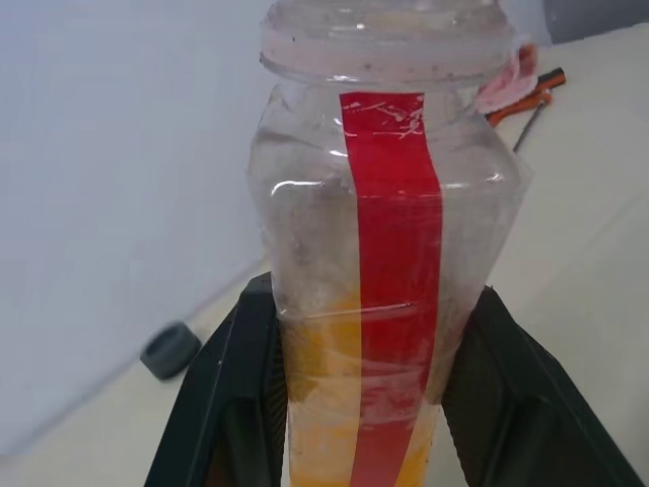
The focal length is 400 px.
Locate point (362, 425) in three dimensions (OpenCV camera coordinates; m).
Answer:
(0.007, 0.035, 0.077)

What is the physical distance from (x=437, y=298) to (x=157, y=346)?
0.50 m

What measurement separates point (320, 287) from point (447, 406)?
3.8cm

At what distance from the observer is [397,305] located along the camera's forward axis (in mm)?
63

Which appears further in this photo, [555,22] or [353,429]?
[555,22]

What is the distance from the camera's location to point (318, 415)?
0.08 meters

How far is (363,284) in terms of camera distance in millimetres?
62

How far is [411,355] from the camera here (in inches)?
2.71

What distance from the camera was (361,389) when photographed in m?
0.07

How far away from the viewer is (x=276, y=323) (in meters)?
0.07

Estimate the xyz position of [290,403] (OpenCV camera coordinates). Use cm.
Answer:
(-0.7, 3.1, 7.7)

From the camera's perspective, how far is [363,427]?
3.04 inches

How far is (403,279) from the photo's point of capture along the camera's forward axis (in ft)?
0.20

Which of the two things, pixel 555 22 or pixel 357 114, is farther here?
pixel 555 22

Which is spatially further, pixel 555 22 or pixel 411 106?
pixel 555 22

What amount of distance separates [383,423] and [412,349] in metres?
0.02

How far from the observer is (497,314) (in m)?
0.07

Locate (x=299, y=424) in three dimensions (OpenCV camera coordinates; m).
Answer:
(-0.006, 0.036, 0.079)
